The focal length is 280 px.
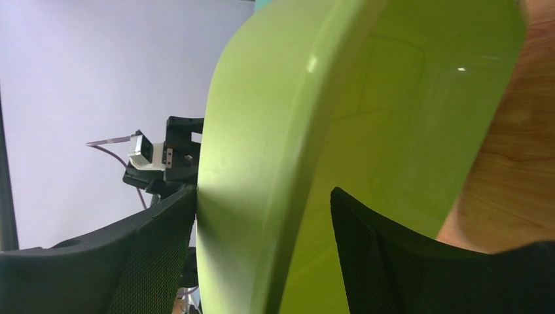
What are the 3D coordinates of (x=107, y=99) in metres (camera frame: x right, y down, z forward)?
(-0.552, -0.184, 0.921)

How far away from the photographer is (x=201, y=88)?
0.98m

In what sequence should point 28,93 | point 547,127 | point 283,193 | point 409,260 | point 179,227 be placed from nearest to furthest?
point 409,260, point 283,193, point 179,227, point 547,127, point 28,93

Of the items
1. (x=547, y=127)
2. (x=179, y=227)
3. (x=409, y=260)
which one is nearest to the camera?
(x=409, y=260)

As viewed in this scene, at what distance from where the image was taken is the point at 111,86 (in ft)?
3.01

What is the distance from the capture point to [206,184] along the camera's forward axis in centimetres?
12.9

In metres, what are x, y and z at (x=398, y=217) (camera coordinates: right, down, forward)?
(0.130, 0.066, 0.296)

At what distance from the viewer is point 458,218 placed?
1.195 feet

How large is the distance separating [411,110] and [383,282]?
23.1 centimetres

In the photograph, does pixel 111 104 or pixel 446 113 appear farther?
pixel 111 104

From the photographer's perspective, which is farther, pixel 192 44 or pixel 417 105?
pixel 192 44

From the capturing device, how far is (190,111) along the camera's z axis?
0.99 metres

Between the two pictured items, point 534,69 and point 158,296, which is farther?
point 534,69

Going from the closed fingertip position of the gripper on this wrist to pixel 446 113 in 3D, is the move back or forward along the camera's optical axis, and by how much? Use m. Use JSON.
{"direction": "forward", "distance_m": 0.132}

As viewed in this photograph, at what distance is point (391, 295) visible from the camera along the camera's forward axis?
0.237ft

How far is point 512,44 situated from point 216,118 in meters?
0.26

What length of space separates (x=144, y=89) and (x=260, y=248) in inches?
38.81

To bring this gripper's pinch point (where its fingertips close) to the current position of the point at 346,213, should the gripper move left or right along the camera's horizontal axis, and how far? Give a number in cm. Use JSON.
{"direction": "right", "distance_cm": 3.5}

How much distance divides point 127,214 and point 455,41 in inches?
41.96

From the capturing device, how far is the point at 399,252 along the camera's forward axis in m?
0.07

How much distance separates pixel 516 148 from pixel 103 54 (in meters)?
1.06

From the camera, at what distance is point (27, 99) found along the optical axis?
869 mm

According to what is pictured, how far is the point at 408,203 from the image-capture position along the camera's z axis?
299 mm

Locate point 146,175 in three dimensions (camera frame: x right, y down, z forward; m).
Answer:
(-0.257, 0.041, 0.563)

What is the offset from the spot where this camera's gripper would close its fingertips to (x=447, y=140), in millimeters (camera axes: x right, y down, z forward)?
(184, -34, 140)

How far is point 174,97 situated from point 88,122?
0.29 metres

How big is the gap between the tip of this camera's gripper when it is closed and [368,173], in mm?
149
